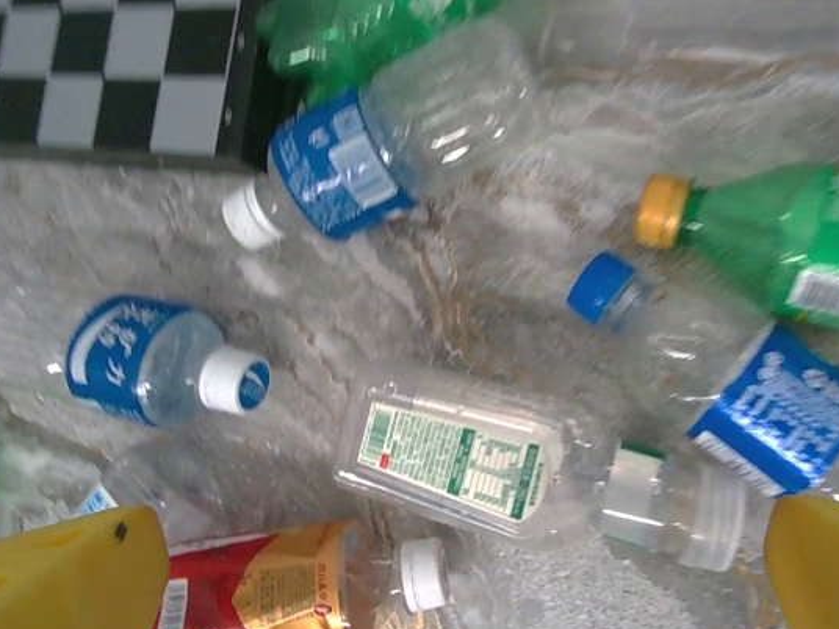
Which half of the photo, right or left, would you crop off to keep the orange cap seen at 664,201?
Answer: left
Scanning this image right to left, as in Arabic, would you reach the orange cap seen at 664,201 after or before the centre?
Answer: before
